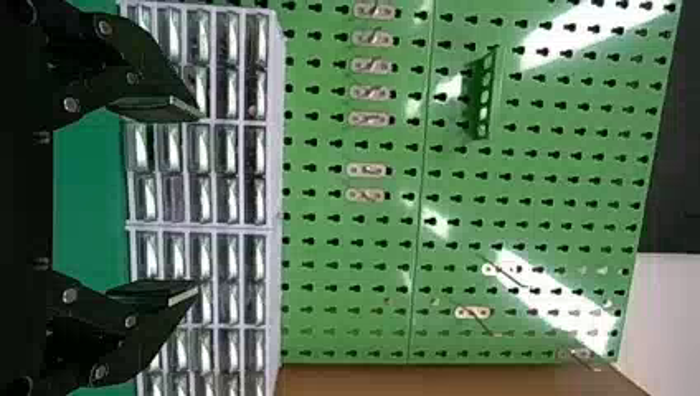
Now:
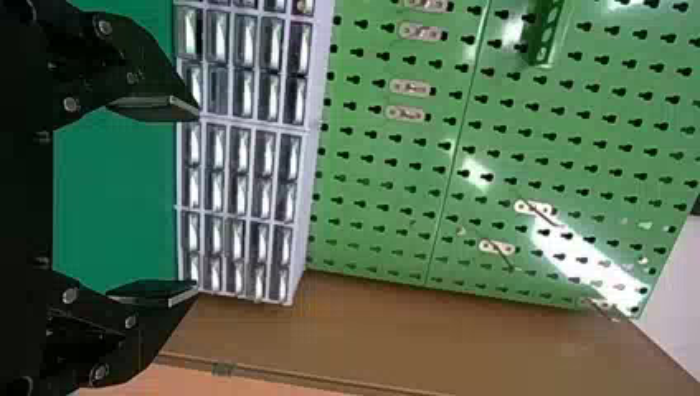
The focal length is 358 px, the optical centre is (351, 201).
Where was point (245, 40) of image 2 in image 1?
[198, 148]
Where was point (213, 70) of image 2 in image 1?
[167, 178]
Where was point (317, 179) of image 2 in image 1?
[285, 268]
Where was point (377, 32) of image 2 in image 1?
[327, 122]
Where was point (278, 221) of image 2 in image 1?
[248, 325]
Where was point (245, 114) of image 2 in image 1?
[203, 219]
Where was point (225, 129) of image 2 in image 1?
[183, 236]
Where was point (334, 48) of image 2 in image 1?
[288, 140]
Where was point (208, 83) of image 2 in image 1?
[163, 191]
